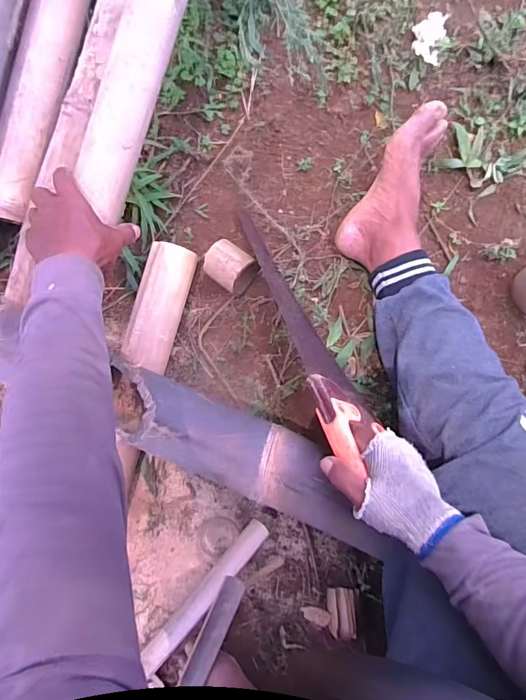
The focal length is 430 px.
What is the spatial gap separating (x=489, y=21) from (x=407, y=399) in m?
0.564

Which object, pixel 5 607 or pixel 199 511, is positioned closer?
pixel 5 607

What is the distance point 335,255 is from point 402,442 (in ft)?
1.011

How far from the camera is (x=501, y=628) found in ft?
1.212

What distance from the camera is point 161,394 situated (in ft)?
1.762

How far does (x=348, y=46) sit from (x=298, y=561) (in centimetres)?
78.6

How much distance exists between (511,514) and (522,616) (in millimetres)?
92

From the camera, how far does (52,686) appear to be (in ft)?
0.767

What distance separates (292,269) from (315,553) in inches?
16.81

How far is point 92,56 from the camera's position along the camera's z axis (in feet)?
2.022

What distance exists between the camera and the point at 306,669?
629 mm

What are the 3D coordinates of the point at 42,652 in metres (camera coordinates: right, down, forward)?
(-0.124, 0.170, 0.241)

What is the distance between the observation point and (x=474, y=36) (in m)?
0.624

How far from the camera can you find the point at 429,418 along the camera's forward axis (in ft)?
1.685

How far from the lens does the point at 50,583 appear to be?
0.857 feet

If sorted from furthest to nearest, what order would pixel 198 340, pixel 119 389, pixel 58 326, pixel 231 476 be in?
pixel 198 340 > pixel 119 389 > pixel 231 476 > pixel 58 326

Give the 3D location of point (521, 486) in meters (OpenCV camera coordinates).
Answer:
(0.259, 0.137, 0.428)

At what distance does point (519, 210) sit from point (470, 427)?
356mm

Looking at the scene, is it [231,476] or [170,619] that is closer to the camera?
[231,476]

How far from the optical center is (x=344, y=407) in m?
0.503

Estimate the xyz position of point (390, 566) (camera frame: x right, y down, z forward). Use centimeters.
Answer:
(15.2, 25.8, 50.9)

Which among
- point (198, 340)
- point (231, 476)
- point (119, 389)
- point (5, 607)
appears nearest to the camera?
point (5, 607)
